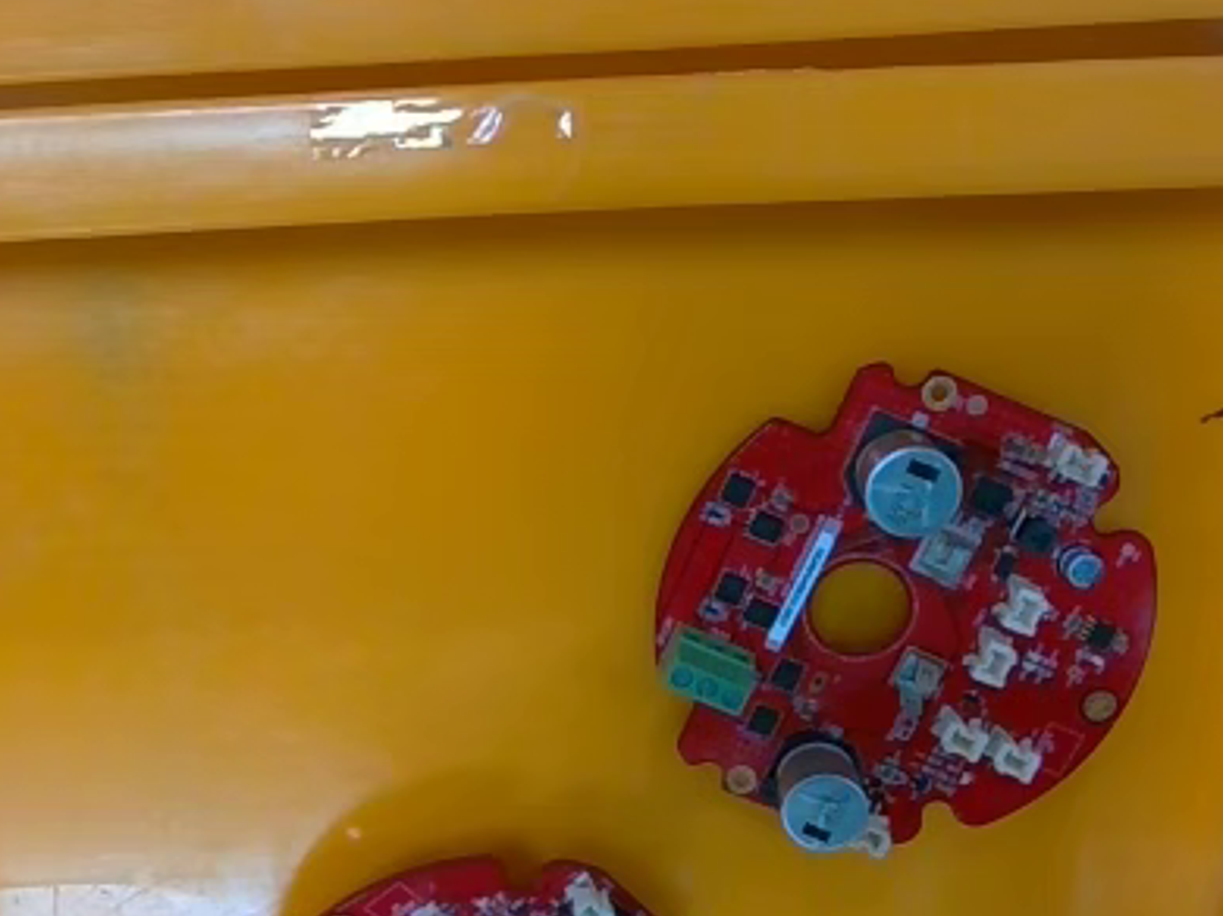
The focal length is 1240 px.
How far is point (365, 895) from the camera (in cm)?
24.5
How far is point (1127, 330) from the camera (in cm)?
22.2
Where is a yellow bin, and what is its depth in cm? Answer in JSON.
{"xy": [252, 327], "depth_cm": 21.7}
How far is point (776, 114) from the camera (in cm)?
14.6
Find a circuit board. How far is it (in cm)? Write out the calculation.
Pixel: (1020, 641)
Endpoints: (688, 518), (1124, 702)
Apparent size = √((1124 − 688)² + (702 − 518)²) = 473 px
Physical size ≈ 9.1 cm
Distance = focal length × physical size / apparent size = 1240 × 9.1 / 473 = 23.9 cm
